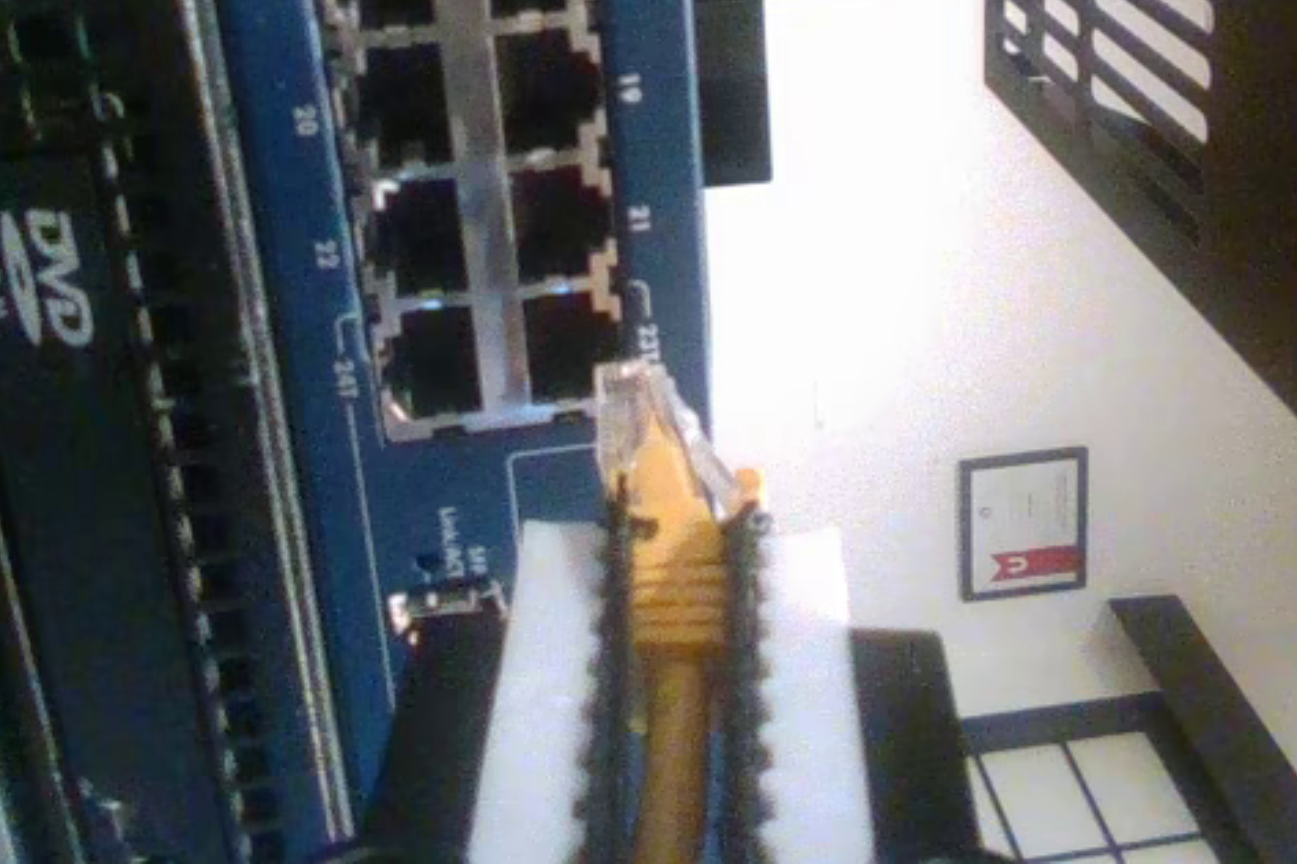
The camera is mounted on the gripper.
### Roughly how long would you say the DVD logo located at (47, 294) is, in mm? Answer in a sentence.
In the real world, the longest dimension of the DVD logo located at (47, 294) is about 12 mm.

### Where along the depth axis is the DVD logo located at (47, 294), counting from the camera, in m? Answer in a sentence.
Seen from the camera, the DVD logo located at (47, 294) lies at a depth of 0.150 m.

